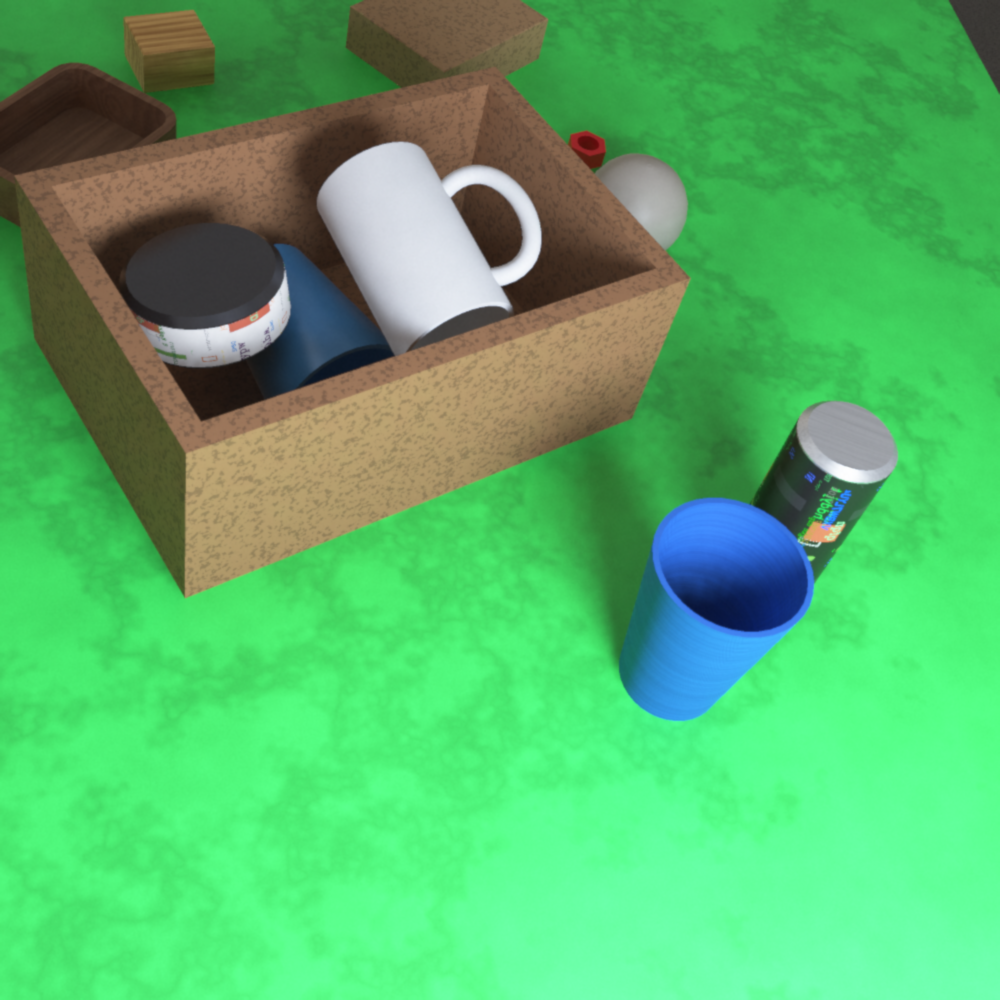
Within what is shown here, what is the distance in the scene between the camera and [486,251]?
2.830ft

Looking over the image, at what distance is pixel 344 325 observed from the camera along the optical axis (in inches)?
27.62

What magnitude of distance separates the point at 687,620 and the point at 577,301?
189 mm

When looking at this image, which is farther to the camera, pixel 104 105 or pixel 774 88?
pixel 774 88

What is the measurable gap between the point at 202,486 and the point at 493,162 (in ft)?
1.06

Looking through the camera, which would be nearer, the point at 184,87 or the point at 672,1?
the point at 184,87

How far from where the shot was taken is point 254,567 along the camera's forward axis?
691mm

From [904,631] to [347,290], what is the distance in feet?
1.31

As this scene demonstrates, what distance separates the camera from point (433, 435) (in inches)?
27.27

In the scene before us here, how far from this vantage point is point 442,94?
0.78 metres

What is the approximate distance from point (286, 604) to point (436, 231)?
21.0 centimetres

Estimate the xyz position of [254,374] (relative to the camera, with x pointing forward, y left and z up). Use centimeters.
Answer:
(72.4, 13.6, 7.0)

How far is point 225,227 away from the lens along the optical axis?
69.8 centimetres

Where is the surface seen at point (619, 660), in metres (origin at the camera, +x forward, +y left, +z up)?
(0.701, -0.064, -0.086)

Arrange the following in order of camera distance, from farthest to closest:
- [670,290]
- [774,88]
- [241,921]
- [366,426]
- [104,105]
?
[774,88] → [104,105] → [670,290] → [366,426] → [241,921]

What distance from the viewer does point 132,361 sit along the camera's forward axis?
0.61 metres

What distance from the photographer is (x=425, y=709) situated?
664 mm

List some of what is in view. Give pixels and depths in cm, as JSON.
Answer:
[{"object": "nut", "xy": [588, 148], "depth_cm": 96.8}, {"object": "cup", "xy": [724, 587], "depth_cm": 68.4}]
